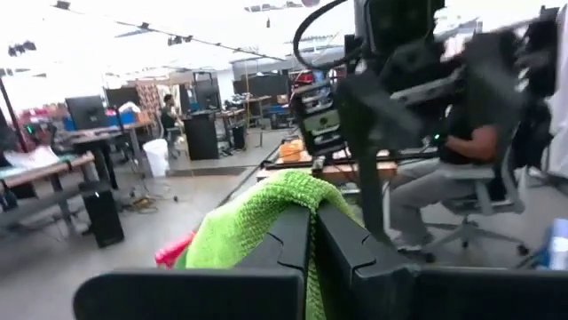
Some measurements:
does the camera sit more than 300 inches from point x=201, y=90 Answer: No
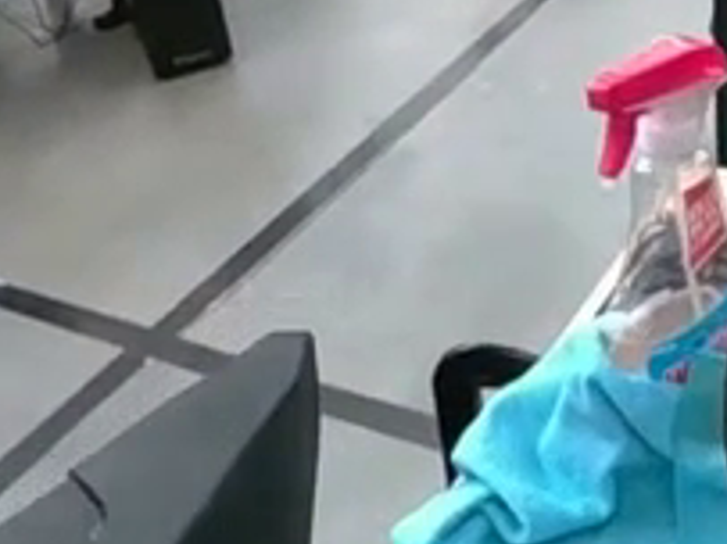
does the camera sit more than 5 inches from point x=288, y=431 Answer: No
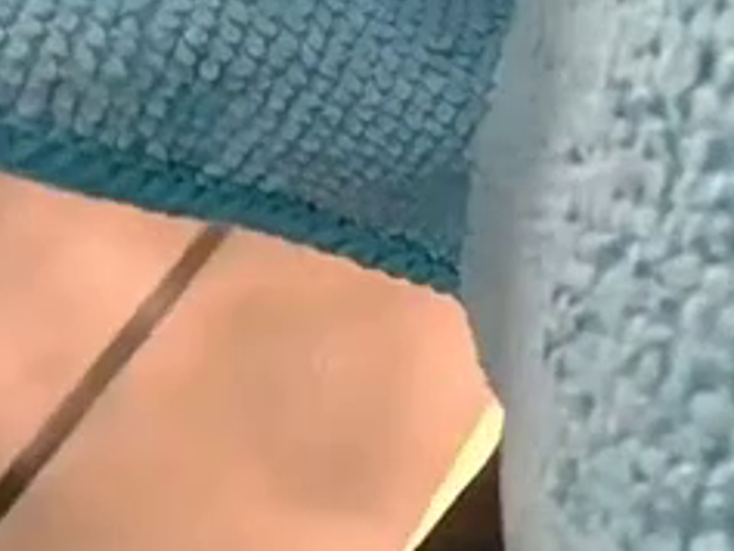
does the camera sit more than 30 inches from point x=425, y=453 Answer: Yes
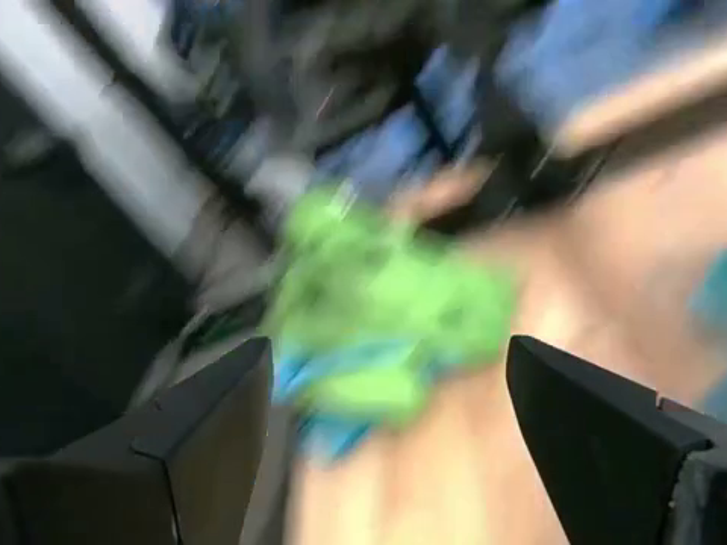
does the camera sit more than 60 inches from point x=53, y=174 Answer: Yes
